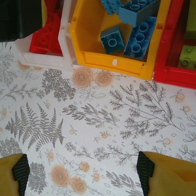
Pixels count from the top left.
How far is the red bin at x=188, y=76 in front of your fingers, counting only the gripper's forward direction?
12.5 centimeters.
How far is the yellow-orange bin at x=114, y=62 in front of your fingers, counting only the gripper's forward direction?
17.5 centimeters.
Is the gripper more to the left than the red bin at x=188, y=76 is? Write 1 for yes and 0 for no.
1
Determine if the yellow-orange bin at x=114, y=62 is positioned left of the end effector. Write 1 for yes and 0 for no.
0
